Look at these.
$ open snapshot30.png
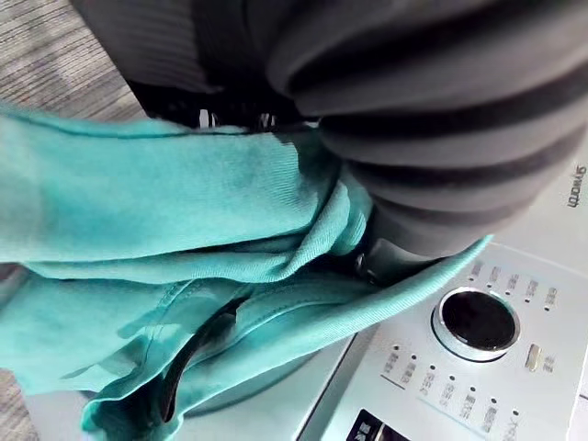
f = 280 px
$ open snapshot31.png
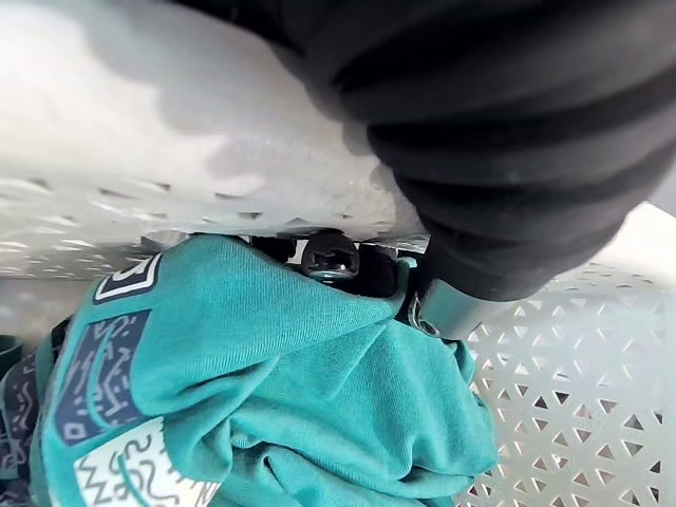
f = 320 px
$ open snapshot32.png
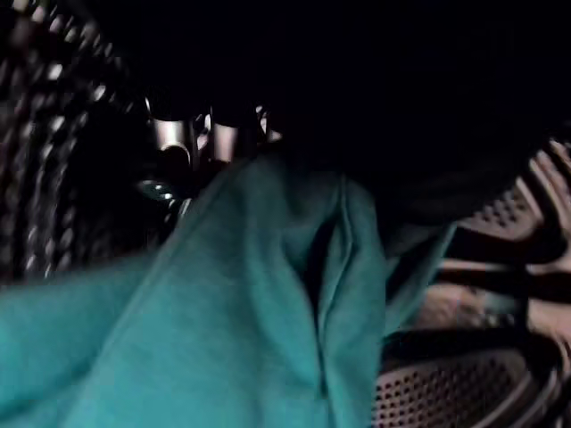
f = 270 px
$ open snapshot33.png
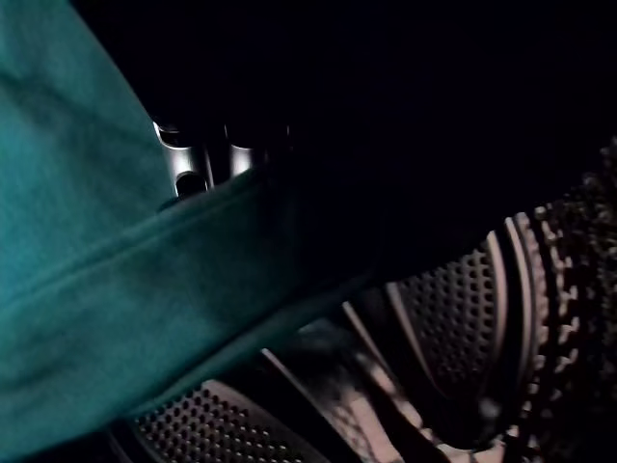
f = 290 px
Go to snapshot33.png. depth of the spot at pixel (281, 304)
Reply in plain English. About 8.3 cm from the camera.
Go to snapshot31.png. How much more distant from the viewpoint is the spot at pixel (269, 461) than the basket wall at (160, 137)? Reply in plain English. Estimated 5.6 cm.
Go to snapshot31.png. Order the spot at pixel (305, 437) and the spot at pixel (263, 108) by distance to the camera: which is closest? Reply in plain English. The spot at pixel (263, 108) is closest.
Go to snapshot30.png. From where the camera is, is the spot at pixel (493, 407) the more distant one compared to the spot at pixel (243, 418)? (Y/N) N.
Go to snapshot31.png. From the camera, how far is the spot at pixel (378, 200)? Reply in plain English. 7.9 cm.
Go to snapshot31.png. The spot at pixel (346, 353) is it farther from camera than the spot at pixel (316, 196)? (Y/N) Y.
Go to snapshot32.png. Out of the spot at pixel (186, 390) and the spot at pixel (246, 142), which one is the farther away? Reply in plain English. My answer is the spot at pixel (246, 142).
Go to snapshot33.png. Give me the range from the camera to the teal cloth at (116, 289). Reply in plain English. I'd say 7.6 cm.
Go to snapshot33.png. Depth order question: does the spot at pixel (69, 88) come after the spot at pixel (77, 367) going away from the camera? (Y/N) Y.
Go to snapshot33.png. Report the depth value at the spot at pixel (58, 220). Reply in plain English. Roughly 10.1 cm.
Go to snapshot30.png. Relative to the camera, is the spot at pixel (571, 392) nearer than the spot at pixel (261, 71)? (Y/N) N.
